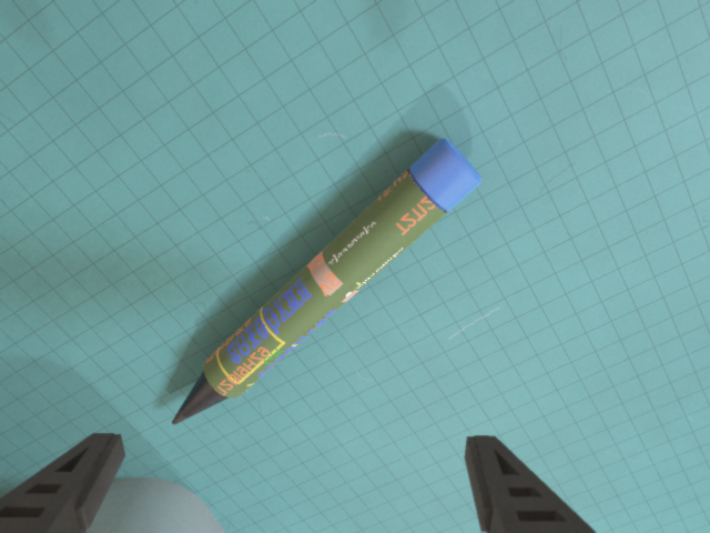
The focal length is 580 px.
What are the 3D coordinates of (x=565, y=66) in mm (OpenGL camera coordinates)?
(61, 59, -168)

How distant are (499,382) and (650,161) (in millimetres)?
95

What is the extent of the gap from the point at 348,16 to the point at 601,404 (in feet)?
0.56

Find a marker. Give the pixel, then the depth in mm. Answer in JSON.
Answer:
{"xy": [335, 274], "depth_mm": 180}

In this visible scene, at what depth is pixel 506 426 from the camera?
0.759 feet

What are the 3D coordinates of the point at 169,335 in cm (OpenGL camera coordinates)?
(-6.8, -2.6, -21.2)

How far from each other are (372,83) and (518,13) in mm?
45

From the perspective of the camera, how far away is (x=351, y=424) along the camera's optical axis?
0.758ft

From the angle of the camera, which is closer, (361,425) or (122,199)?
(122,199)

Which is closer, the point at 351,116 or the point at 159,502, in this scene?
the point at 351,116

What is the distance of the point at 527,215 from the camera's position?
190mm

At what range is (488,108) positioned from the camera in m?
0.17

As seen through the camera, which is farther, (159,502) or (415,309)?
(159,502)

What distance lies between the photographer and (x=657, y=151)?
18.0 centimetres

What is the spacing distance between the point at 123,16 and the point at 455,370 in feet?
0.53

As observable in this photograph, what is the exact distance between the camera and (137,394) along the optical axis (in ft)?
0.74

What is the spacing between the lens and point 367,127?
17.7 cm

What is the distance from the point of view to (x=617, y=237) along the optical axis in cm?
19.3
